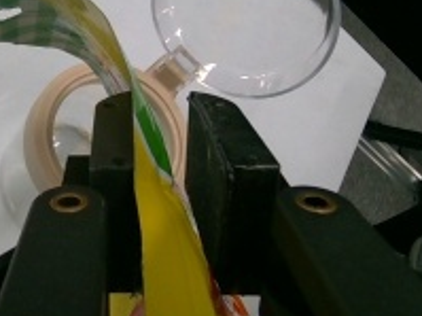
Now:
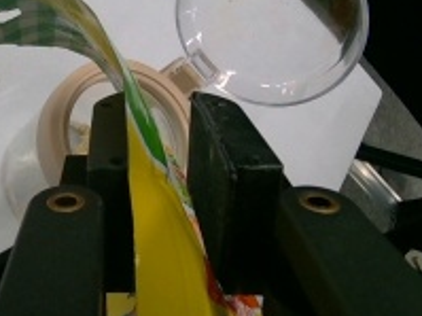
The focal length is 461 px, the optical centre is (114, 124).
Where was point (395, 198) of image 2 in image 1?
[417, 176]
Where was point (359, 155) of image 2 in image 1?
[376, 136]
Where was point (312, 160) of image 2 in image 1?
[315, 148]
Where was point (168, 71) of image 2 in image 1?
[152, 69]
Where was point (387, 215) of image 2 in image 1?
[408, 194]
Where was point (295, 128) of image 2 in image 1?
[296, 116]
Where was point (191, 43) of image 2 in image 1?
[171, 40]
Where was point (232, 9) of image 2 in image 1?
[209, 3]
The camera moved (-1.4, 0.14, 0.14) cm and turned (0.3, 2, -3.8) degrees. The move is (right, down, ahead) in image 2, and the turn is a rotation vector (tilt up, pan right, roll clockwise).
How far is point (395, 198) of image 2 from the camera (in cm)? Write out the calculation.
Same point in image 1: (417, 176)
Lens distortion: small
With the camera's turn undone = (417, 176) rotated by (-0.3, -2, 3.8) degrees = (391, 196)
Shift in x = 391 - 395 = -4 px, too small to triangulate
Depth by eye ~ 141.3 cm
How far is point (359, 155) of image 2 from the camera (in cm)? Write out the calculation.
Same point in image 1: (376, 136)
Lens distortion: small
With the camera's turn undone = (376, 136) rotated by (-0.3, -2, 3.8) degrees = (354, 155)
Shift in x = 354 - 359 = -5 px, too small to triangulate
Depth by eye ~ 137.3 cm
